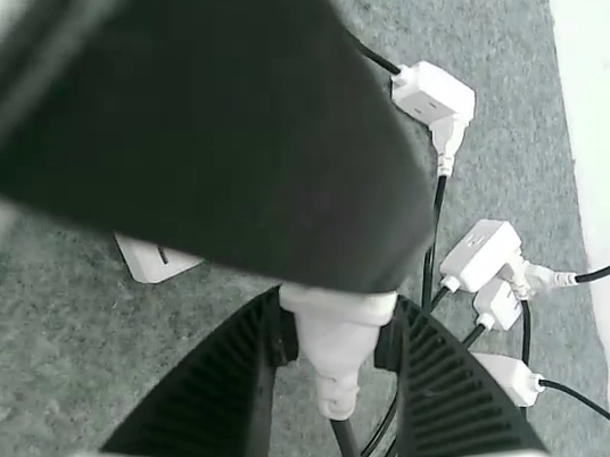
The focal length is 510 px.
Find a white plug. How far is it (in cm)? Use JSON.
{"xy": [497, 306], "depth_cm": 34.4}
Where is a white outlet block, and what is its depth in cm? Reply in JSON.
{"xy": [153, 264], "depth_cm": 20.1}
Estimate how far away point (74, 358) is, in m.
0.199
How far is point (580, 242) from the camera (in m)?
0.458
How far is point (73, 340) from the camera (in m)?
0.199
